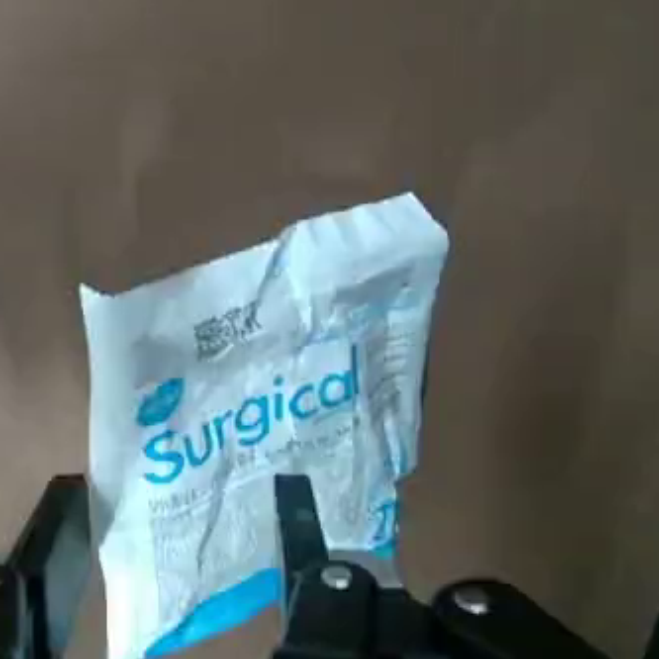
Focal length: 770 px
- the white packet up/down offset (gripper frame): 1.5 cm up
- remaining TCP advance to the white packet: 0.6 cm
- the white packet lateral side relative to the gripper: right
